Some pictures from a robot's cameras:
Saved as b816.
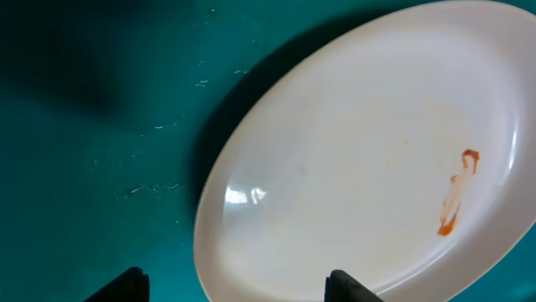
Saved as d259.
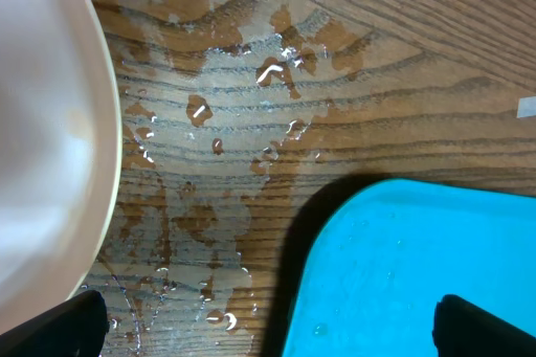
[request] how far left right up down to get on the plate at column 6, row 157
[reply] Left by 92 millimeters, up by 30 millimeters.
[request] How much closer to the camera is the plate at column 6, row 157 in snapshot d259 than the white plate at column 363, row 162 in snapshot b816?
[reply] 36 millimeters.
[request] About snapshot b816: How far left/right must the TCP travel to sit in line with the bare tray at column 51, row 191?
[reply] Left by 76 millimeters.
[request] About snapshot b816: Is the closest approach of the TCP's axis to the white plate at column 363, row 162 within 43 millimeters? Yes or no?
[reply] No.
